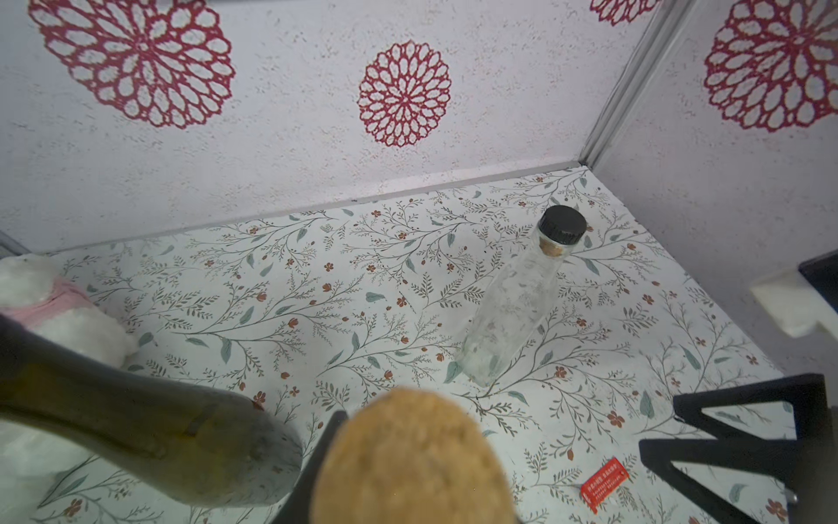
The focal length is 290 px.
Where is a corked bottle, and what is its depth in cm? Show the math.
Position in the image: (519, 299)
Edge pixels: (497, 275), (547, 312)
Size in the image = sqrt((547 - 497)^2 + (312 - 275)^2) = 62 px
Real size ≈ 5.8 cm
Depth = focal length * real size / size in the image = 290 * 5.8 / 62 = 27.1 cm
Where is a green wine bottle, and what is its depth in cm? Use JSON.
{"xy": [193, 439], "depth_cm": 18.5}
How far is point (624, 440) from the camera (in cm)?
36.5
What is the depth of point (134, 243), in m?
0.539
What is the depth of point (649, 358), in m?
0.423
